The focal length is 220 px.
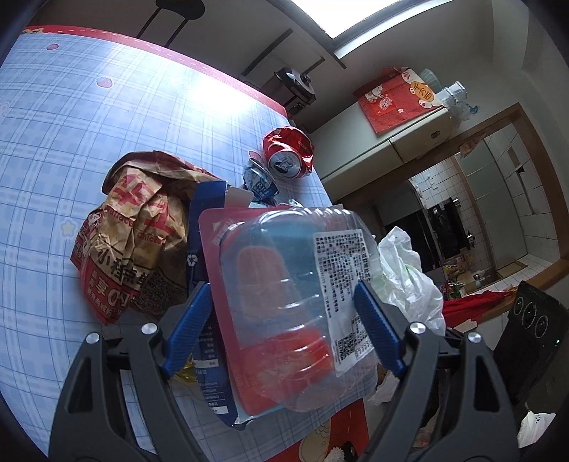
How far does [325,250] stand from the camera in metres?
0.112

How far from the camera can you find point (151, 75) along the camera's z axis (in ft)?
0.751

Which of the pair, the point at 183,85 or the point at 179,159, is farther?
the point at 183,85

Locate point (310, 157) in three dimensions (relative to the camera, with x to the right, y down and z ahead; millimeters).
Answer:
(48, -130, 390)

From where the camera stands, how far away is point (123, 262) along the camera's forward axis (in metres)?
0.098

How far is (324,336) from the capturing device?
100 mm

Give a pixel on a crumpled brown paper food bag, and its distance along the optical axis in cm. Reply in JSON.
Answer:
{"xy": [139, 227], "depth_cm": 11.1}

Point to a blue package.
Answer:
(206,199)

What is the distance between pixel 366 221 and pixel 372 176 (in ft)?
4.007

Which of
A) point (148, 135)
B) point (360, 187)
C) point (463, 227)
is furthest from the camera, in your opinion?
point (463, 227)

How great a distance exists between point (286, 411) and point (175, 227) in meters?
0.230

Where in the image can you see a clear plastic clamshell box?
(285, 270)

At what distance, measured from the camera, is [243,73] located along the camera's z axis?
3.635 feet

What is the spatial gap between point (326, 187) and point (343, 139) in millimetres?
416

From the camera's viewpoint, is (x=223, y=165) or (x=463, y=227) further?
(x=463, y=227)

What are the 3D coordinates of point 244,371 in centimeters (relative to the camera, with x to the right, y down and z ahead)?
(-2.2, 7.6, 9.7)

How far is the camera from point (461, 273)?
2573 mm

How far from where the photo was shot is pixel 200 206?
135 mm

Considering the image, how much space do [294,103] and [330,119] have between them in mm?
864

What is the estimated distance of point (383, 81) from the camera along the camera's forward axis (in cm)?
125.7

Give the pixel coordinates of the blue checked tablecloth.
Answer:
[71, 142]
